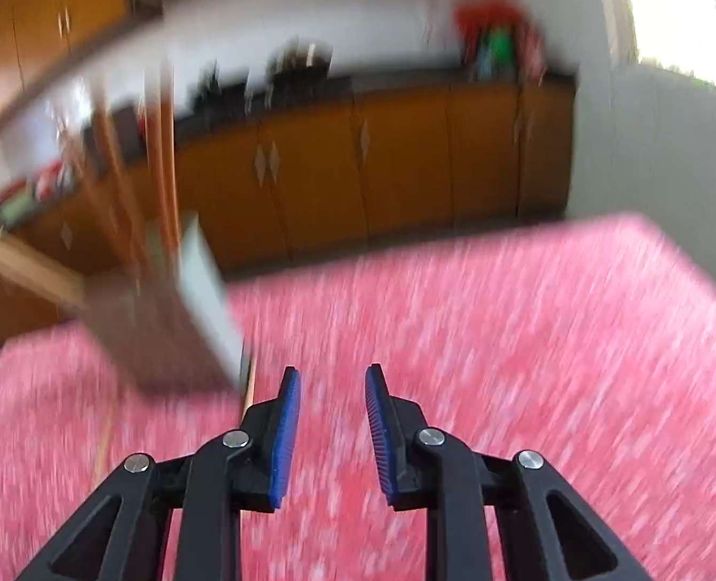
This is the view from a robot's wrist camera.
Assess if the point at x=204, y=367 is at a larger distance from the camera than the point at x=238, y=21. (Y/N) N
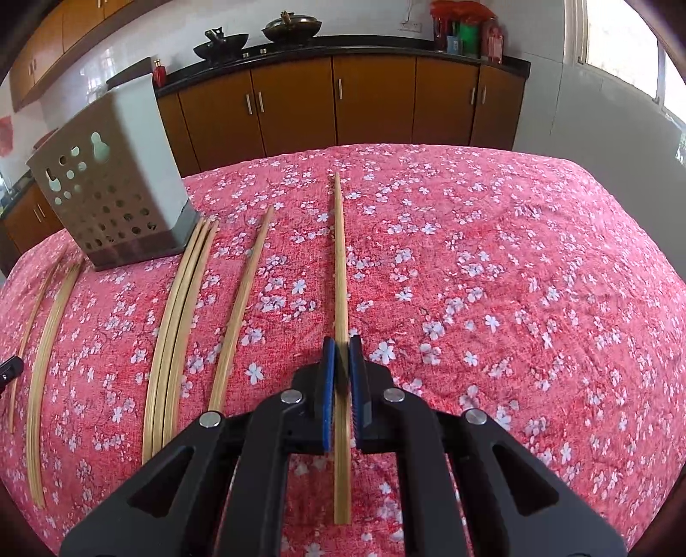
Assess if the point at x=516, y=167 is at a larger distance from the camera than the point at x=559, y=348. (Y/N) Y
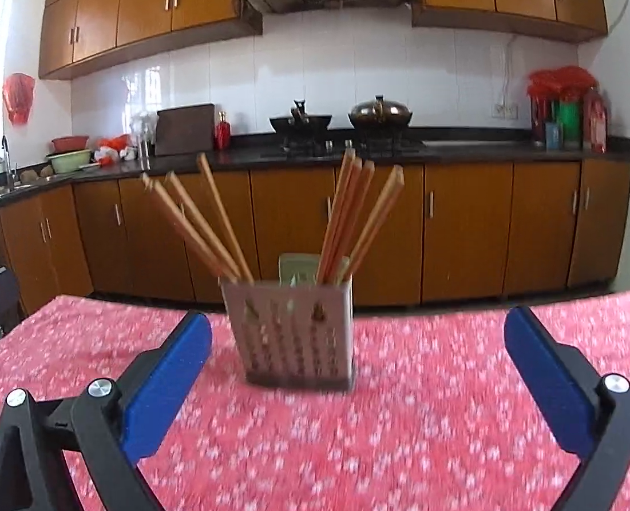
Assess if the point at x=400, y=155 is at a larger distance from the camera than the point at x=437, y=128. (Y/N) N
